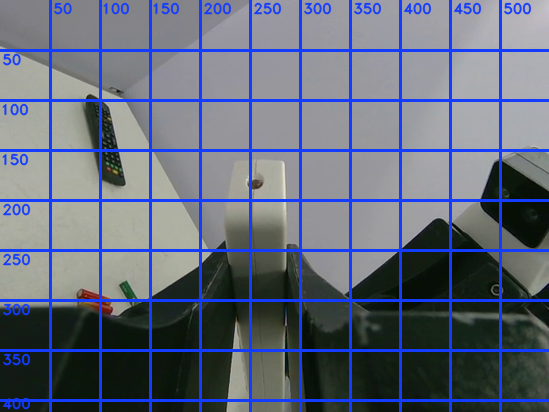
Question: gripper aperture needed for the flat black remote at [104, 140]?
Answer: approx. 43 mm

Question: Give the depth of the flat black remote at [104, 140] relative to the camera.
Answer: approx. 584 mm

